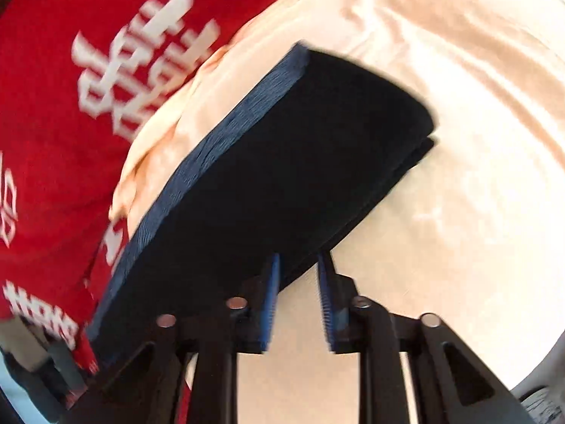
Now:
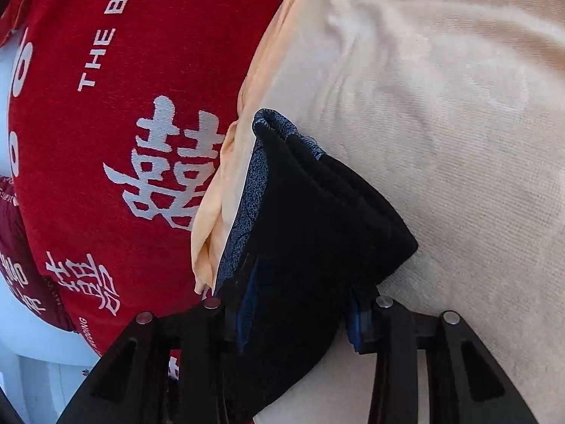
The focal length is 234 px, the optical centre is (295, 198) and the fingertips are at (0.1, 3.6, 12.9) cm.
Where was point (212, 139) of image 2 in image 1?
[201, 52]
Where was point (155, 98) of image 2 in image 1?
out of view
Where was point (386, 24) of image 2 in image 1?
[402, 33]
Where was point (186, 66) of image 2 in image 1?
out of view
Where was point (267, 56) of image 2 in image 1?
[289, 7]
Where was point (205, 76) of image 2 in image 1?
out of view
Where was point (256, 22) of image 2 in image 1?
out of view
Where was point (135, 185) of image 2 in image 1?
[101, 69]
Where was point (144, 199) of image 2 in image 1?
[101, 88]
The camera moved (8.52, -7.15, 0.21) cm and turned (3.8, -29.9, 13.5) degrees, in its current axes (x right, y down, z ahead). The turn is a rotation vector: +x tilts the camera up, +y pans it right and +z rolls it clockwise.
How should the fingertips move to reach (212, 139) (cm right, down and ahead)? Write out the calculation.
In image 1: (201, 52)
Lens distortion: too large to triangulate
Depth by eye ≈ 27.5 cm
Right of the camera ≈ -10.6 cm
Down from the camera ≈ -7.4 cm
From the fingertips = (right, down, depth) - fingertips = (-10.6, -7.4, 27.5) - (0.1, 3.6, 12.9) = (-10.7, -11.0, 14.6) cm
Would closing now pinch that exact spot? no
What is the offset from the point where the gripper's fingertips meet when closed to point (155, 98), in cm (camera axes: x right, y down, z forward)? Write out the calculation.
In image 1: out of view, so can't triangulate
Depth by eye ≈ 22.1 cm
Right of the camera ≈ -16.6 cm
Down from the camera ≈ -11.8 cm
From the fingertips = (right, down, depth) - fingertips = (-16.6, -11.8, 22.1) - (0.1, 3.6, 12.9) = (-16.7, -15.4, 9.2) cm
Would closing now pinch that exact spot? no
